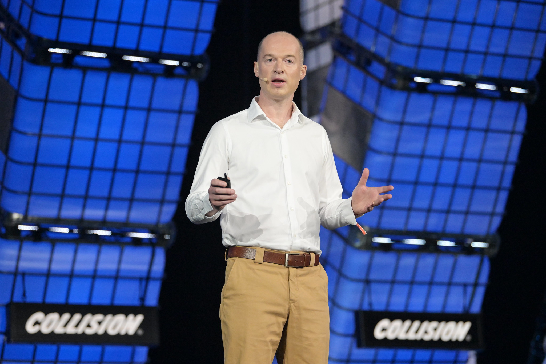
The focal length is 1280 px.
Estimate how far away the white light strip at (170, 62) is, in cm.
1695.3
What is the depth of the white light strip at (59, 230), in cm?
1835.9
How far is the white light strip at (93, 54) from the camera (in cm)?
1653.1
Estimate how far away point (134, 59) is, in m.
16.84
